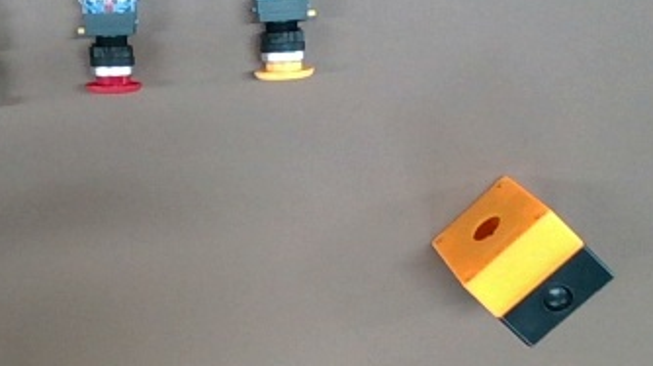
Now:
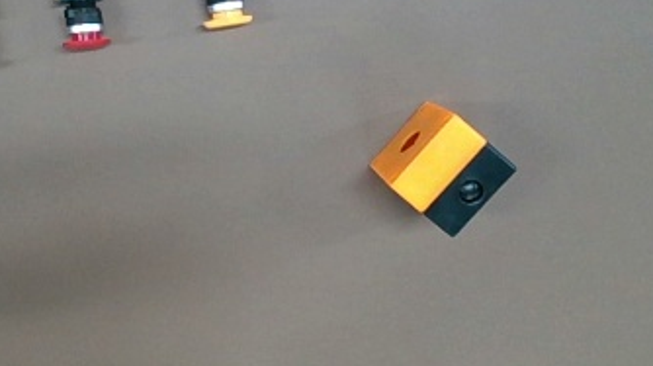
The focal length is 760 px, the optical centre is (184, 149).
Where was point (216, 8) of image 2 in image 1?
[271, 58]
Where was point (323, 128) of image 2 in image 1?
[382, 197]
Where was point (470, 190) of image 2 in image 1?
[556, 296]
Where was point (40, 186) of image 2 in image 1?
[47, 242]
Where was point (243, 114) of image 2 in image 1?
[290, 176]
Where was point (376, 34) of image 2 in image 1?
[455, 95]
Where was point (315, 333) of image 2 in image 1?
out of view
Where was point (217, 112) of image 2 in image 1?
[261, 172]
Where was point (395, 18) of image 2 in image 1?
[480, 78]
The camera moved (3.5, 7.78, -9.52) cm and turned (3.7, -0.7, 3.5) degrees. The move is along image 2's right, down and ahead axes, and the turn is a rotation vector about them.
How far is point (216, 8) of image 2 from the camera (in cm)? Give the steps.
In image 1: (271, 58)
Lens distortion: small
Corrected for the turn = (271, 58) rotated by (-3.7, 0.7, -3.5) degrees = (276, 102)
Parallax in y = 102 - 8 = 94 px
Pixels from centre = 102 - 149 = -47 px
Depth = (focal length * move down - pixels from centre * move ahead) / parallax = (760 * 7.78 - (-47) * (-9.52)) / 94 = (5912.8 - 447.44) / 94 = 5465.36 / 94 = 58.1 cm
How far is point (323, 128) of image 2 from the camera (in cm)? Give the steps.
In image 1: (382, 197)
Lens distortion: small
Corrected for the turn = (382, 197) rotated by (-3.7, 0.7, -3.5) degrees = (397, 234)
Parallax in y = 234 - 128 = 106 px
Pixels from centre = 234 - 149 = 85 px
Depth = (focal length * move down - pixels from centre * move ahead) / parallax = (760 * 7.78 - 85 * (-9.52)) / 106 = (5912.8 - (-809.2)) / 106 = 6722 / 106 = 63.4 cm
